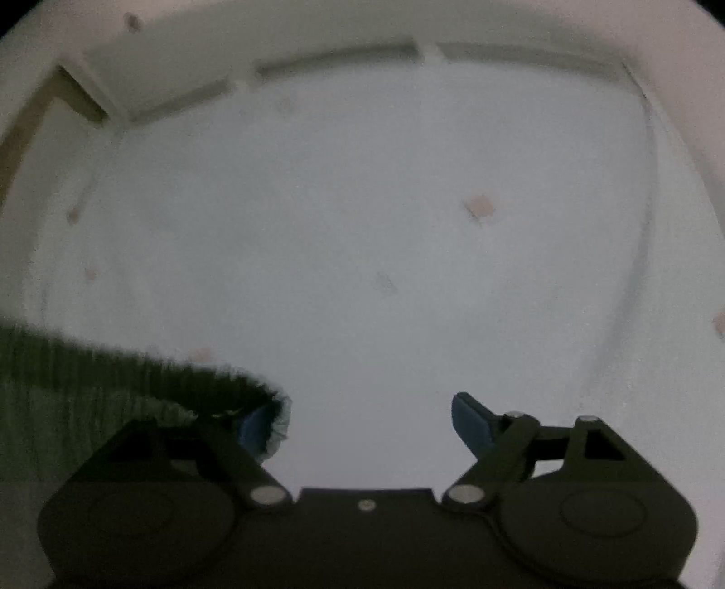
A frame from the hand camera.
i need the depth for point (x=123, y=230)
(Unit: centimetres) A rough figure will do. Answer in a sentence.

The distance from the camera to point (x=123, y=230) is 64 cm.

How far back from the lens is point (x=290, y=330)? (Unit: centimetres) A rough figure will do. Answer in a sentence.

Point (x=290, y=330) lies at roughly 42 cm from the camera.

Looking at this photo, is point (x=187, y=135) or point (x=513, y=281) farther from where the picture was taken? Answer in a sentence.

In this photo, of point (x=187, y=135) and point (x=513, y=281), the more distant one is point (x=187, y=135).

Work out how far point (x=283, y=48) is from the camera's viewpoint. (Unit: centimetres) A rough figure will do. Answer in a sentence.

Seen from the camera, point (x=283, y=48) lies at a depth of 77 cm.

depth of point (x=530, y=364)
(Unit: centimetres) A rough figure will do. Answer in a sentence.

The camera depth at point (x=530, y=364) is 34 cm.

